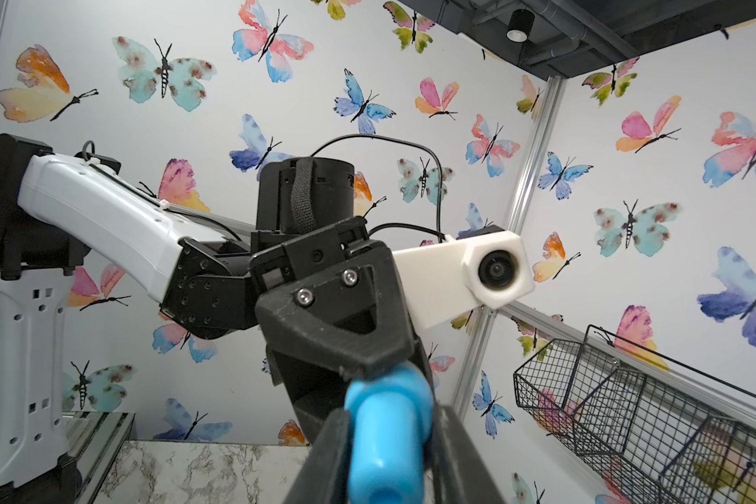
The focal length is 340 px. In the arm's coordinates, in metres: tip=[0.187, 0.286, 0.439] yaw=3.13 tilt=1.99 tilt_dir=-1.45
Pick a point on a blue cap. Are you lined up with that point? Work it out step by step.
Blue cap: at (388, 405)
Spot straight below the gripper: (385, 429)
Error right in the image ≈ -0.003 m
Error up in the image ≈ -0.015 m (measured parallel to the ground, though from here the point appears above the landing spot)
Image right, in the arm's axes = (cos(yaw), sin(yaw)) = (cos(3.13), sin(3.13)) = (-1.000, 0.012)
Image up, in the arm's axes = (-sin(yaw), cos(yaw)) = (-0.012, -1.000)
Move = error right × image right + error up × image up = -0.003 × (-1.000, 0.012) + (-0.015) × (-0.012, -1.000) = (0.003, 0.015) m
New position = tip + move = (0.187, 0.286) + (0.003, 0.015) = (0.190, 0.301) m
Distance to move = √(0.003² + 0.015²) = 0.015 m
Lined up (within 0.02 m)? 0.015 < 0.02, so yes
